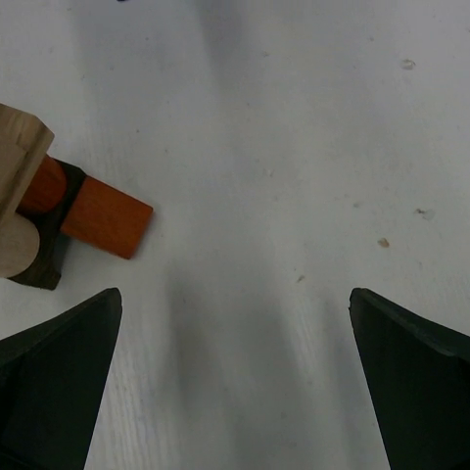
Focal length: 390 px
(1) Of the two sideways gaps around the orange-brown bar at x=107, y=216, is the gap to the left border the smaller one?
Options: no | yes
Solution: yes
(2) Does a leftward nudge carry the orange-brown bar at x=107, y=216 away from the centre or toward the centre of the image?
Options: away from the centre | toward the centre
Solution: away from the centre
